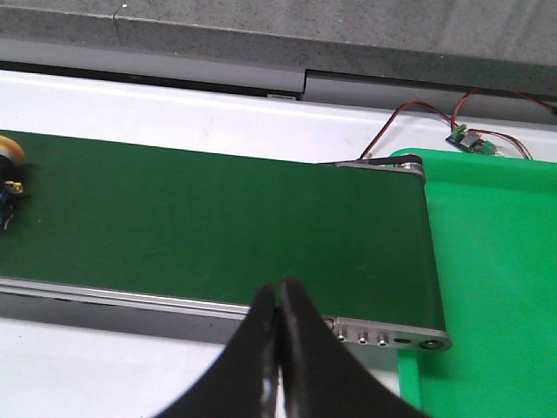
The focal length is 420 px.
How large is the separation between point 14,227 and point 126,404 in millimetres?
158

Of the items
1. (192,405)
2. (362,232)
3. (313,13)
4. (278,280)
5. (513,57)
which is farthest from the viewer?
(313,13)

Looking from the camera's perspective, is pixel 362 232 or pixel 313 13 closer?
pixel 362 232

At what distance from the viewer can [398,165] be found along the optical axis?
39.3 cm

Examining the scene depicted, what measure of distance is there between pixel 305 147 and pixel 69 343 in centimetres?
30.7

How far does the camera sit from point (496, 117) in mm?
540

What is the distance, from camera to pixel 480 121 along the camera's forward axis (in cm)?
53.8

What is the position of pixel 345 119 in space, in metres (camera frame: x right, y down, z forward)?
(0.080, -0.101, 0.535)

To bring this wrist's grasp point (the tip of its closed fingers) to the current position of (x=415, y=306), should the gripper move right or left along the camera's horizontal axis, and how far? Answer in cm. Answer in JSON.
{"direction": "right", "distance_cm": 9.4}

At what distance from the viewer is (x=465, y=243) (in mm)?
416

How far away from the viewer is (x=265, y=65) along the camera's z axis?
515 millimetres

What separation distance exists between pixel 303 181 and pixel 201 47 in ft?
0.757

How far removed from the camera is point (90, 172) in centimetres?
36.9

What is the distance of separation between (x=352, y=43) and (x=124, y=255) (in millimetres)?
326

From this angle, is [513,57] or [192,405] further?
[513,57]

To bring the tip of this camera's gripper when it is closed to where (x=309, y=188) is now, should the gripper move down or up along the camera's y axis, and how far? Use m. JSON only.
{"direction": "up", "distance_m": 0.042}

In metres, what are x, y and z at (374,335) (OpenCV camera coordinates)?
(0.064, 0.093, 0.294)

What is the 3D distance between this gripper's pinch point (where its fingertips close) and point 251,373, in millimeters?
46

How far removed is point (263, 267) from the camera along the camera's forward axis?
0.318 m

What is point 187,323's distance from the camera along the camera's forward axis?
31.9 centimetres

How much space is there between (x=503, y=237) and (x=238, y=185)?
26.6 cm

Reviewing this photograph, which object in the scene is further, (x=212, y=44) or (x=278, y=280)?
(x=212, y=44)

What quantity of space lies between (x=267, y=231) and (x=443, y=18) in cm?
36.0

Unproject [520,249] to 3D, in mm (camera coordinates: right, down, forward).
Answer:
(229, 47, 413)

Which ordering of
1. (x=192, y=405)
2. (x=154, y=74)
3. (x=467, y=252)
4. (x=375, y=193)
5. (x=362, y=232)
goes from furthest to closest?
(x=154, y=74) → (x=467, y=252) → (x=375, y=193) → (x=362, y=232) → (x=192, y=405)

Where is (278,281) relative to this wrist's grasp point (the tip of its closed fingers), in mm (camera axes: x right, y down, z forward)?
(-3, 28, 194)

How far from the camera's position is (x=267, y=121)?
525 mm
